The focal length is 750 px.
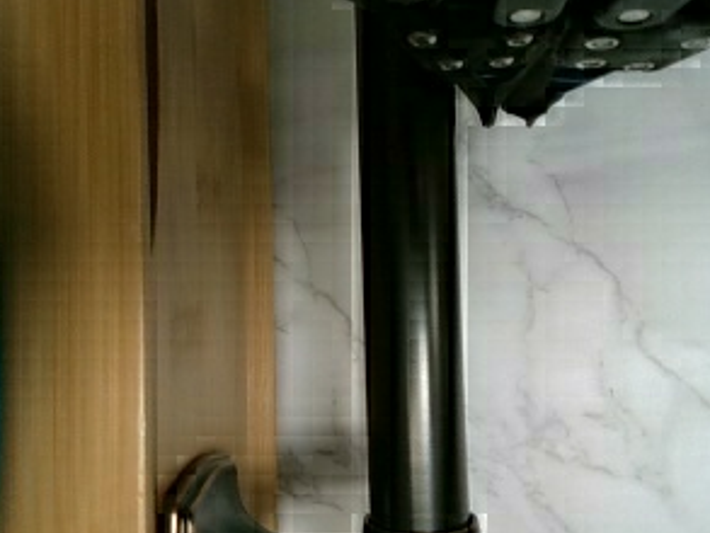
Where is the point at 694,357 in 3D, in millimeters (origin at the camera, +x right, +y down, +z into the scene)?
(98, 26, 219)

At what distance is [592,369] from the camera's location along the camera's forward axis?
0.221 m

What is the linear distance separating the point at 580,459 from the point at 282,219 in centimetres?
11.4

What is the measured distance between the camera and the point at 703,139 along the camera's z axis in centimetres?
21.7

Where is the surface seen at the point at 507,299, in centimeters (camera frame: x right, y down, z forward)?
(4.5, 1.0, 22.3)

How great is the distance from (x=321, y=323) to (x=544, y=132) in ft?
0.289

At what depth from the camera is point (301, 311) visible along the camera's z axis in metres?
0.230

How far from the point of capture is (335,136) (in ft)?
0.762

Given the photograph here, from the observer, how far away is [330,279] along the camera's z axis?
0.230 metres

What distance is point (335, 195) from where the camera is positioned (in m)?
0.232

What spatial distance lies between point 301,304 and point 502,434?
72mm

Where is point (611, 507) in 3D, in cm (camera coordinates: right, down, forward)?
(7.5, 7.1, 22.1)

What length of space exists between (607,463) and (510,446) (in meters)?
0.028

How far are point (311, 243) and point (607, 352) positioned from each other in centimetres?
9.4

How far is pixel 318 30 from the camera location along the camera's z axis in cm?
23.3

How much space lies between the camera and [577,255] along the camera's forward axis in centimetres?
22.0

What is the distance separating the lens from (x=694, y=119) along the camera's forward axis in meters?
0.217
